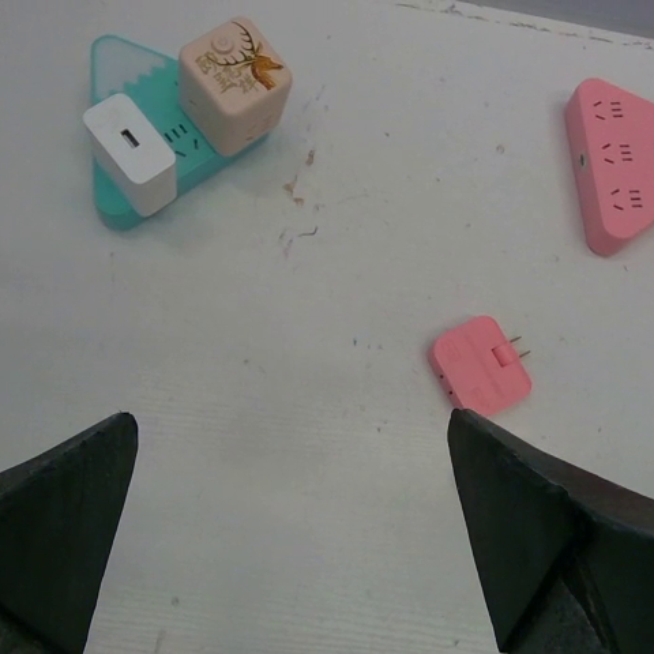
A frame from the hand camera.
Along whichever side is longest, how long is the white plug at pixel 132,153? Use a full sentence. The real-world length of the white plug at pixel 132,153 comes to approximately 0.07 m.
How far back from the lens is the white plug at pixel 132,153? Use a full sentence. The distance from the camera to the white plug at pixel 132,153 is 0.31 m.
The white plug at pixel 132,153 is how far from the teal triangular socket at pixel 119,64? Use a full sentence. A straight line from the teal triangular socket to the white plug at pixel 132,153 would be 0.11 m long.
depth of the beige cube plug at pixel 236,85
Use a full sentence. The estimated depth of the beige cube plug at pixel 236,85 from the camera is 0.33 m.
Depth of the teal triangular socket from the viewer? Use a full sentence. The depth of the teal triangular socket is 0.37 m.
